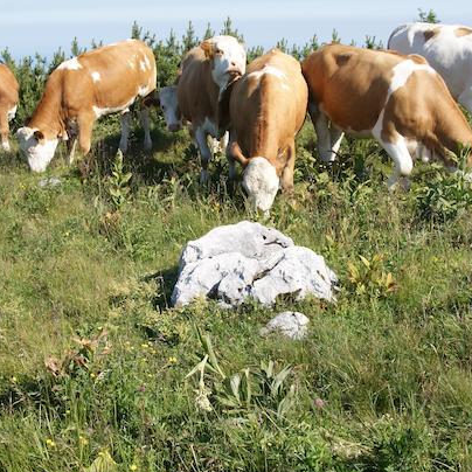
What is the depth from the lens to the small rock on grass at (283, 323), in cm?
573.4
